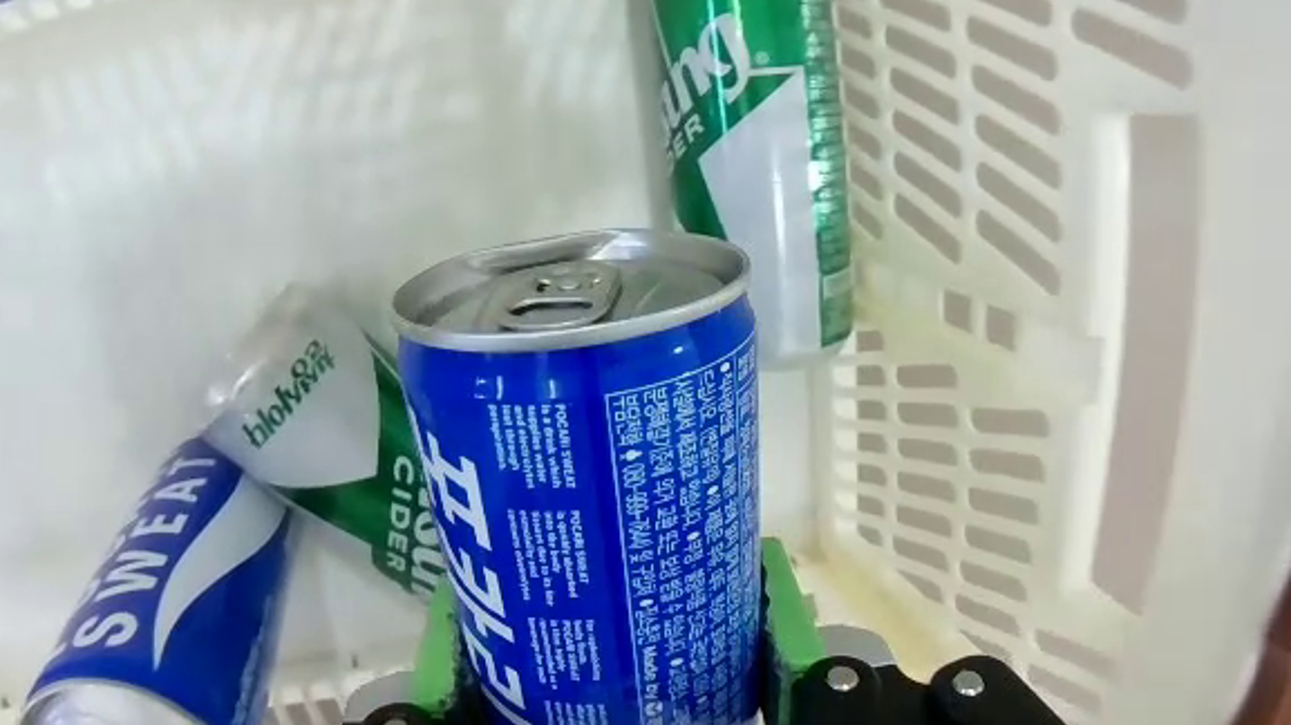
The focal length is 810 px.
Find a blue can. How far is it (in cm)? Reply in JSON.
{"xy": [598, 504], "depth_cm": 10.1}
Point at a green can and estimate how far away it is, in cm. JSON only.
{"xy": [752, 99], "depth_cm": 20.4}
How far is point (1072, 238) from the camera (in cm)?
14.8
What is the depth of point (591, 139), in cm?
24.3
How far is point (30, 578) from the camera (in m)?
0.247
